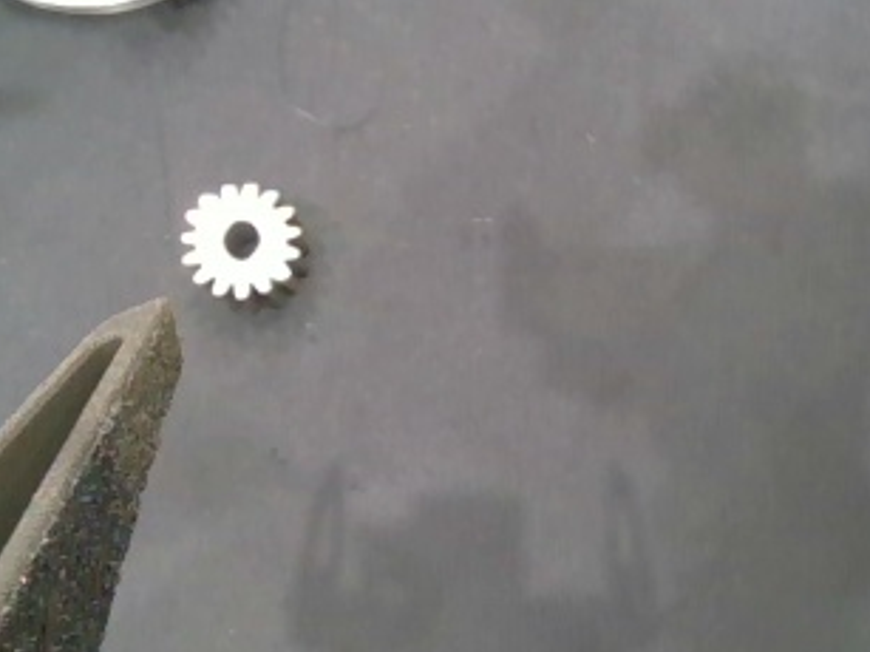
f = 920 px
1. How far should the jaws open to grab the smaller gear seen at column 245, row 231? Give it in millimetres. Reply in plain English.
For the smaller gear seen at column 245, row 231, the width is 41 mm.
